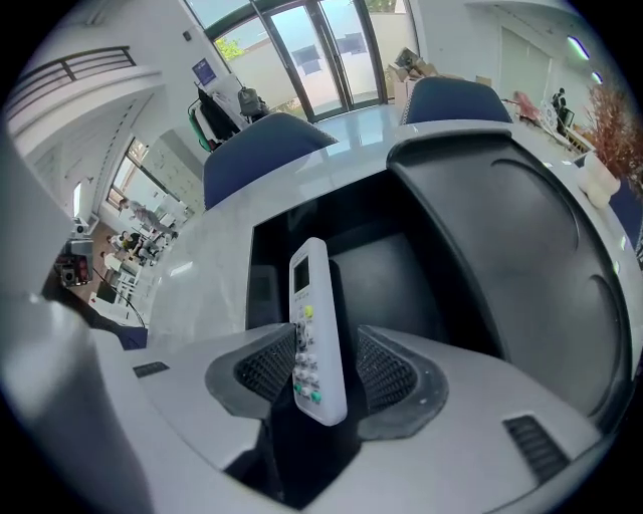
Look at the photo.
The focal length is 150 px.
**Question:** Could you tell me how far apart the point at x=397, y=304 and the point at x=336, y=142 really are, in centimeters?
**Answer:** 40.7 cm

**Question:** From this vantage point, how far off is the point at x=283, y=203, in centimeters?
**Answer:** 22.3 cm

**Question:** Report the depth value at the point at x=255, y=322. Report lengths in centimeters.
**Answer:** 9.5 cm

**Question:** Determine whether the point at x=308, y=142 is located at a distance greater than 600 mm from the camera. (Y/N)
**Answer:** N

